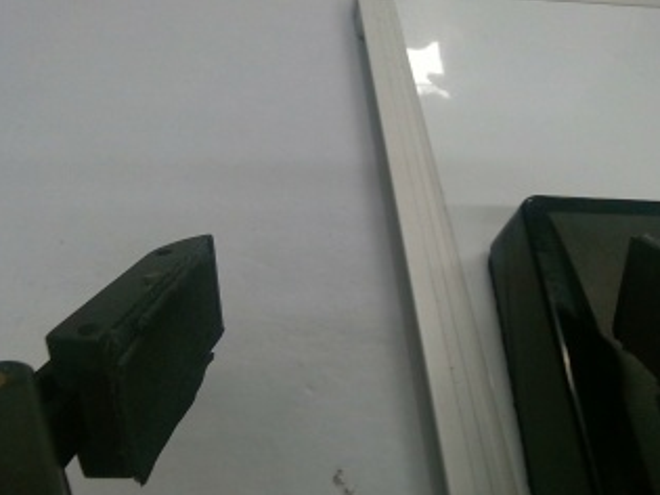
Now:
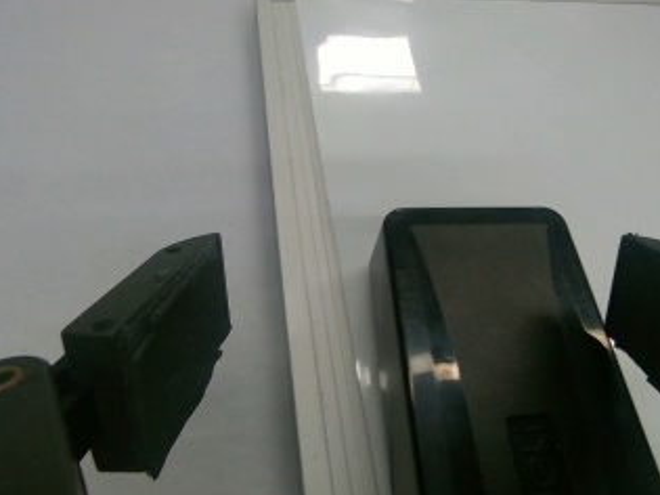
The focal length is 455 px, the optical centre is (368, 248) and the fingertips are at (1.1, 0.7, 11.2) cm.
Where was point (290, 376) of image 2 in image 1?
[420, 350]
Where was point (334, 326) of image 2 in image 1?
[457, 306]
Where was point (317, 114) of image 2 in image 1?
[424, 113]
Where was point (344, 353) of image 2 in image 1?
[468, 331]
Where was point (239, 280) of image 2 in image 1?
[355, 260]
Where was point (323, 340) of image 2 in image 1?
[448, 319]
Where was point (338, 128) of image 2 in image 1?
[444, 126]
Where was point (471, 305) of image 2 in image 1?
[613, 289]
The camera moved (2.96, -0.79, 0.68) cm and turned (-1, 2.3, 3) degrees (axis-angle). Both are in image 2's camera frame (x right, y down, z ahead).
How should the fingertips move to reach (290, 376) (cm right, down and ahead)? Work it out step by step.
In image 1: (420, 350)
Lens distortion: small
Without the rotation = (420, 350) rotated by (1, -2.3, -3) degrees = (406, 339)
Parallax in x = 406 − 290 = 116 px
Pixels from centre = 406 − 368 = 38 px
Depth = (focal length × move right − pixels from centre × move ahead) / parallax = (455 × 2.96 − 38 × 0.68) / 116 = (1346.8 − 25.84) / 116 = 1320.96 / 116 = 11.4 cm
Right of the camera = (x − centre x) × depth / focal length = (290 − 368) × 11.4 / 455 = -2.0 cm
Down from the camera = (y − centre y) × depth / focal length = (376 − 248) × 11.4 / 455 = 3.2 cm
From the fingertips = (right, down, depth) − fingertips = (-2.0, 3.2, 11.4) − (1.1, 0.7, 11.2) = (-3.1, 2.5, 0.2) cm
Between the fingers? no
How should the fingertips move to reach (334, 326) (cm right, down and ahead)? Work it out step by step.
In image 1: (457, 306)
Lens distortion: small
Without the rotation = (457, 306) rotated by (1, -2.3, -3) degrees = (441, 293)
Parallax in x = 441 − 334 = 107 px
Pixels from centre = 441 − 368 = 73 px
Depth = (focal length × move right − pixels from centre × move ahead) / parallax = (455 × 2.96 − 73 × 0.68) / 107 = (1346.8 − 49.64) / 107 = 1297.16 / 107 = 12.1 cm
Right of the camera = (x − centre x) × depth / focal length = (334 − 368) × 12.1 / 455 = -0.9 cm
Down from the camera = (y − centre y) × depth / focal length = (326 − 248) × 12.1 / 455 = 2.1 cm
From the fingertips = (right, down, depth) − fingertips = (-0.9, 2.1, 12.1) − (1.1, 0.7, 11.2) = (-2.0, 1.4, 0.9) cm
Between the fingers? maybe
